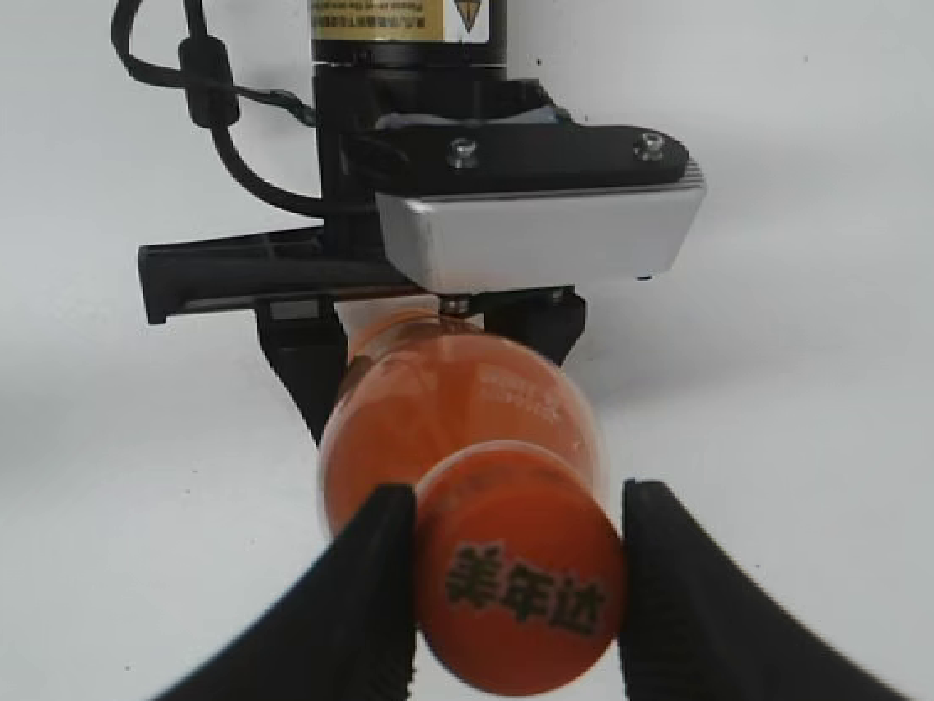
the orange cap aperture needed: 2.7 cm
